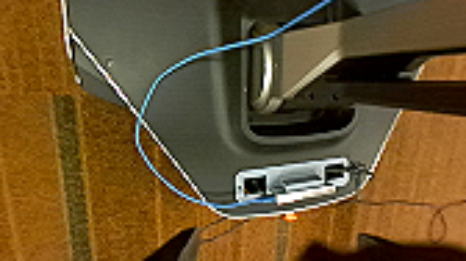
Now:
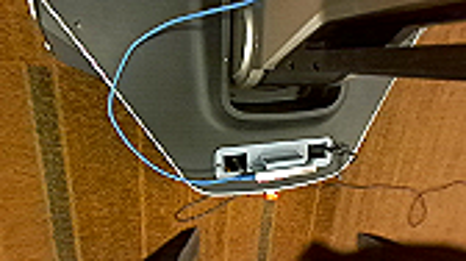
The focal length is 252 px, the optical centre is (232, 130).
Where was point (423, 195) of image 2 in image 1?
[441, 212]
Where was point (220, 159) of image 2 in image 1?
[241, 182]
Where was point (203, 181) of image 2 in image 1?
[225, 204]
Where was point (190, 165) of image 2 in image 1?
[211, 188]
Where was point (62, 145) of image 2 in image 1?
[83, 170]
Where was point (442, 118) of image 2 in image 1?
[455, 130]
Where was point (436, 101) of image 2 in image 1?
[448, 116]
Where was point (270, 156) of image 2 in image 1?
[289, 178]
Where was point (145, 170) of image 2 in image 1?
[162, 192]
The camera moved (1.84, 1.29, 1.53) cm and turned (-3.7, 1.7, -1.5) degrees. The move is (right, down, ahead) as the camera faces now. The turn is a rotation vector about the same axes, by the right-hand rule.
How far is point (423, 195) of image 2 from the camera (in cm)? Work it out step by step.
Same point in image 1: (441, 212)
Lens distortion: small
Without the rotation = (441, 212) rotated by (3.7, -1.7, 1.5) degrees = (423, 198)
Shift in y = 198 - 195 = 3 px, too small to triangulate
Estimated depth ~ 121.9 cm
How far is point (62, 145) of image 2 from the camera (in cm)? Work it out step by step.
Same point in image 1: (83, 170)
Lens distortion: small
Without the rotation = (83, 170) rotated by (3.7, -1.7, 1.5) degrees = (73, 150)
Shift in x = 73 - 62 = 11 px
Pixels from centre = 73 - 232 = -159 px
Depth = (focal length * move right - pixels from centre * move ahead) / shift = (252 * 1.84 - (-159) * 1.53) / 11 = (463.68 - (-243.27)) / 11 = 706.95 / 11 = 64.3 cm
